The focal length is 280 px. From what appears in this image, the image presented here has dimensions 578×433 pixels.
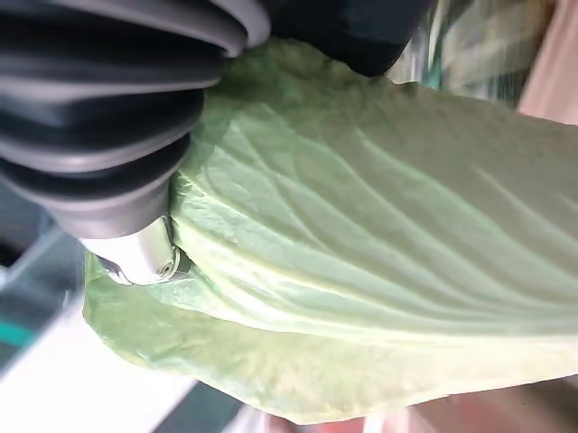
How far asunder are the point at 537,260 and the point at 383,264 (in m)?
0.05

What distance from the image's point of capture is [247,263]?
95 mm

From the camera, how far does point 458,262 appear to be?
92 mm

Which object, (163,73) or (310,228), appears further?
(310,228)

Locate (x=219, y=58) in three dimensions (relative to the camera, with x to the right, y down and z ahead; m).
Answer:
(-0.012, -0.037, 0.062)

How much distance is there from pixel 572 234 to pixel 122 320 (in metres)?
0.16

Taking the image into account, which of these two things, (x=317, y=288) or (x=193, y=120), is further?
(x=317, y=288)

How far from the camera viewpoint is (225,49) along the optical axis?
0.06 meters

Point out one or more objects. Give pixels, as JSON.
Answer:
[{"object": "ribbed leaf", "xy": [379, 271]}]

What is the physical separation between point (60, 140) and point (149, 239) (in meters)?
0.04

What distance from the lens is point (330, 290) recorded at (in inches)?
3.78

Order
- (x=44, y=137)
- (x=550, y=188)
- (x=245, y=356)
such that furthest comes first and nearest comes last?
(x=245, y=356) → (x=550, y=188) → (x=44, y=137)

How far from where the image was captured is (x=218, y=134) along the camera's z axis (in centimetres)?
8.8

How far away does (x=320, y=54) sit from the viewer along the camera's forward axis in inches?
3.78

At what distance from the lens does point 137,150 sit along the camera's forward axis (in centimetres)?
5.9

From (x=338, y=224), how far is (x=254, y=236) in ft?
0.09

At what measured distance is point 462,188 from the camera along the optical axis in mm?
86

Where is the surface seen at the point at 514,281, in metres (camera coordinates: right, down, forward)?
(0.077, 0.017, 0.091)
